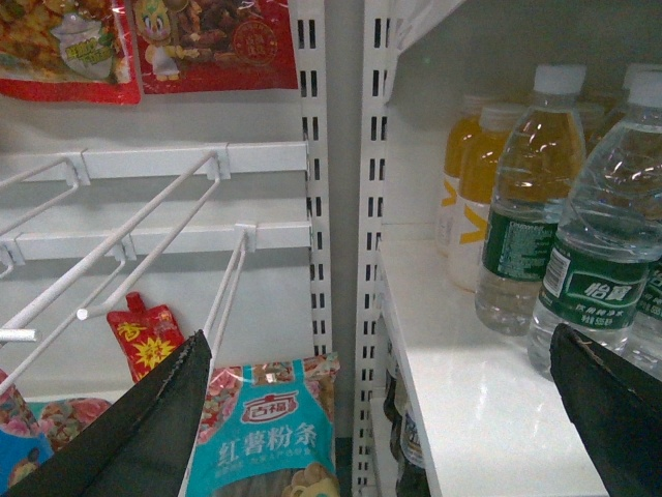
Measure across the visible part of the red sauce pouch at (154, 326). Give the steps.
Actual span ≈ 8.5 cm
Opposite edges: (120, 343), (173, 317)
Apparent span = √((173 - 120)² + (343 - 317)²) = 59 px
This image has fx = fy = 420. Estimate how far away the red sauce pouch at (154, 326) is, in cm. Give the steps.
Depth = focal length · actual span / apparent span = 420 · 8.5 / 59 = 60.5 cm
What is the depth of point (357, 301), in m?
0.606
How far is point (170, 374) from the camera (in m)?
0.082
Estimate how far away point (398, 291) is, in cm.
45.1
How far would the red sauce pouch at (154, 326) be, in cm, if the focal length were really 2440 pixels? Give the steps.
Depth = focal length · actual span / apparent span = 2440 · 8.5 / 59 = 351.5 cm
